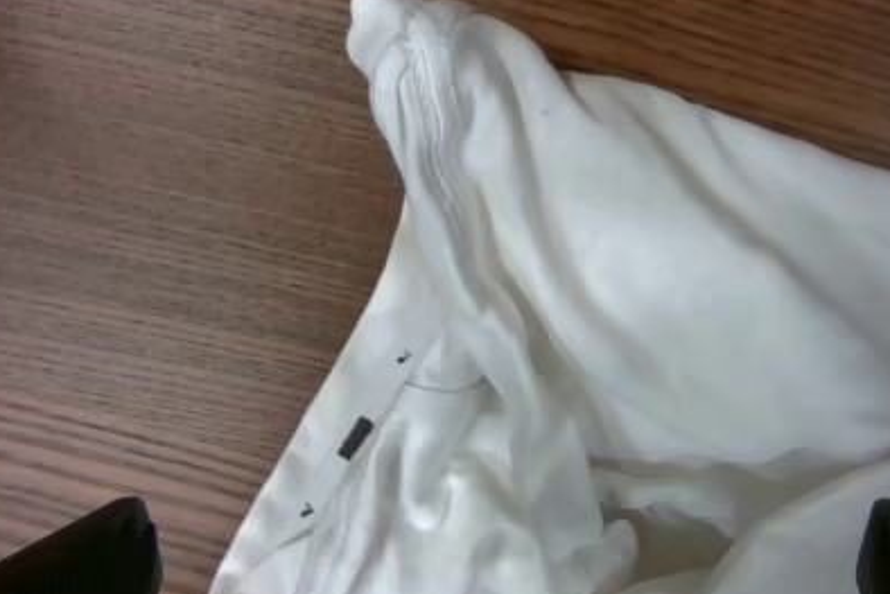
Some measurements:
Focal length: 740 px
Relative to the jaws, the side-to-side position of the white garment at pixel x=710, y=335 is 4.8 centimetres right.
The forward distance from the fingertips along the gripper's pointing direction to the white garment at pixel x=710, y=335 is 8.2 centimetres.
